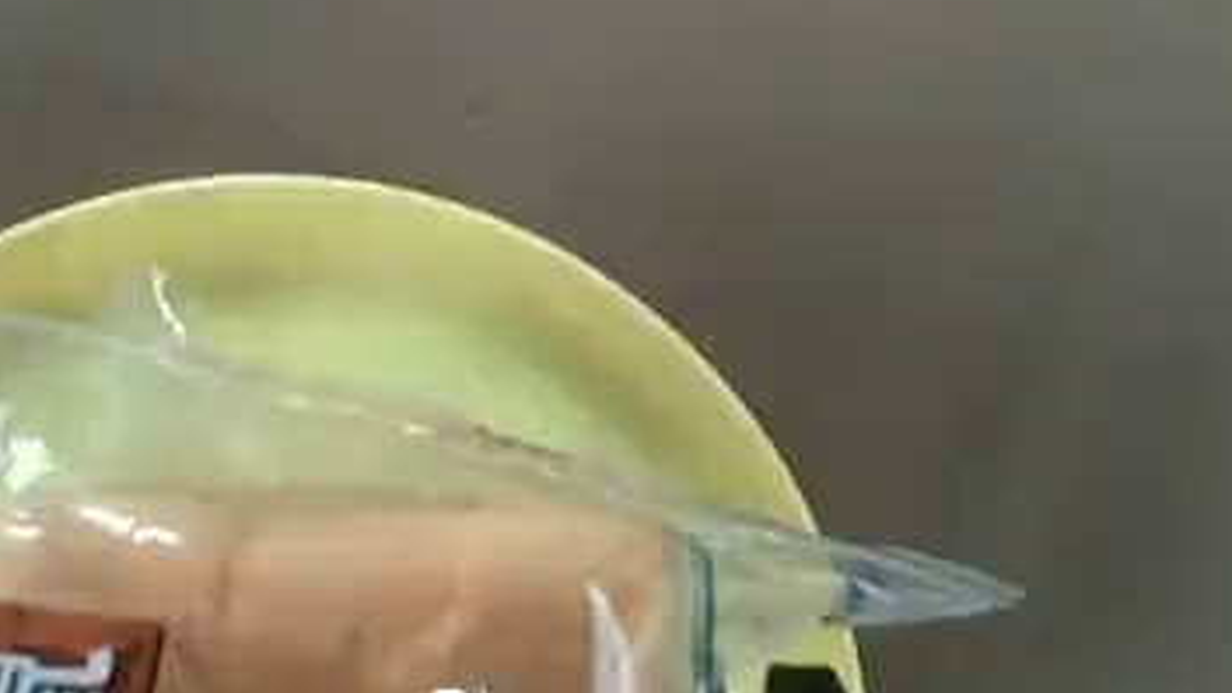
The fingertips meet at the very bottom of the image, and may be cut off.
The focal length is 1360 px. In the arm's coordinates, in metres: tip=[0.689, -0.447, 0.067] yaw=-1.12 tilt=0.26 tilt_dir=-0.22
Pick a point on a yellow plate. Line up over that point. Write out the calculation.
Yellow plate: pixel (372, 285)
Spot straight below the gripper: (371, 683)
Gap right in the picture ≈ 0.006 m
Gap up in the picture ≈ 0.048 m
Picture right, in the arm's axes = (cos(yaw), sin(yaw)) = (cos(-1.12), sin(-1.12)) = (0.436, -0.900)
Picture up, in the arm's axes = (-sin(yaw), cos(yaw)) = (0.900, 0.436)
Move = gap right · picture right + gap up · picture up = 0.006 · (0.436, -0.900) + 0.048 · (0.900, 0.436) = (0.046, 0.016) m
Target = tip + move = (0.689, -0.447) + (0.046, 0.016) = (0.735, -0.431) m
Length of the move = √(0.046² + 0.016²) = 0.049 m
Lined up before the move (within 0.02 m)? 0.049 ≥ 0.02, so no
